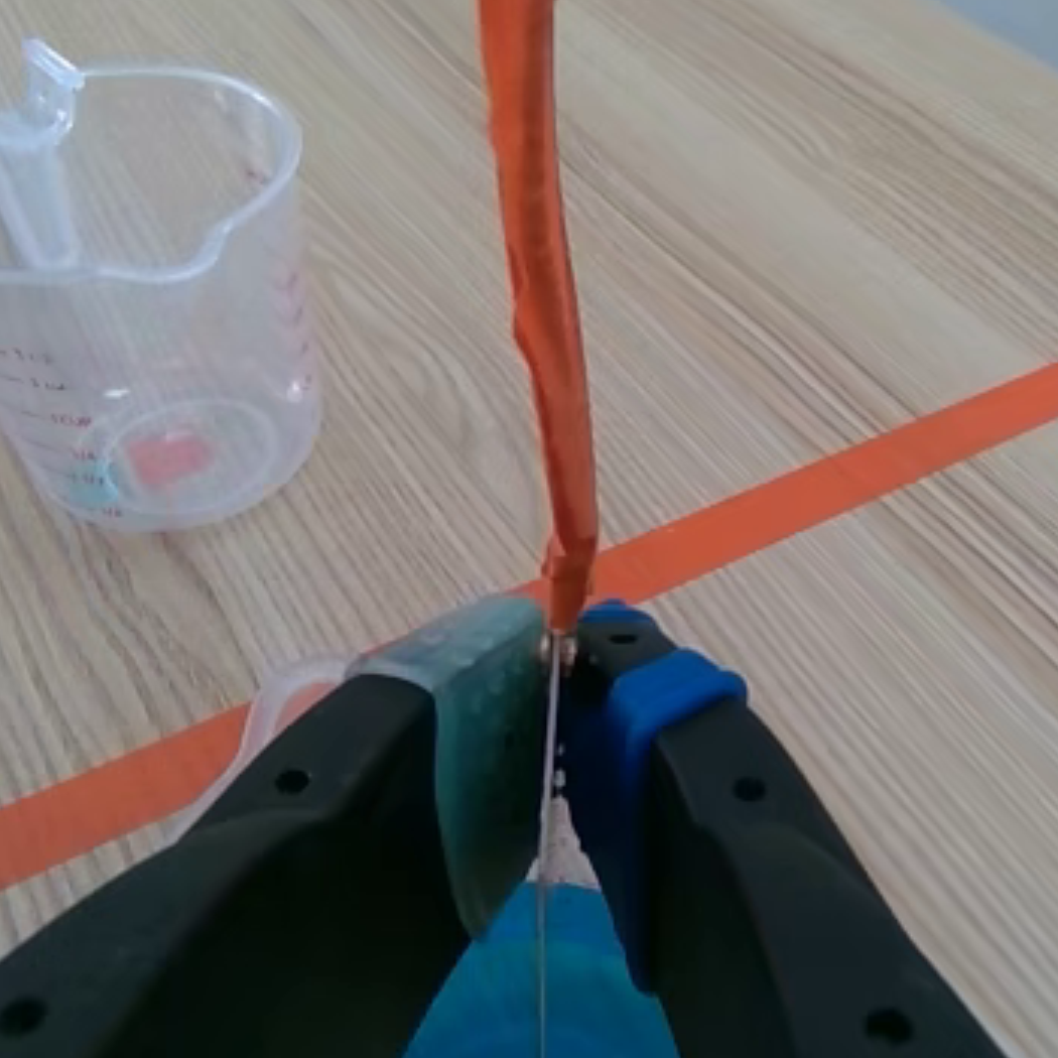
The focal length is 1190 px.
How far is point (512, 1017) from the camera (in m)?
0.220
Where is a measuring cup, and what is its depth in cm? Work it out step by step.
Location: (95, 237)
Edge pixels: (67, 61), (104, 522)
Size in pixels = √((104 − 67)² + (522 − 61)²) = 462 px
Actual size ≈ 11.3 cm
Depth = focal length × actual size / size in pixels = 1190 × 11.3 / 462 = 29.1 cm
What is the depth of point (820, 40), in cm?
50.5
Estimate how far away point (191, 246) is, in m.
0.317
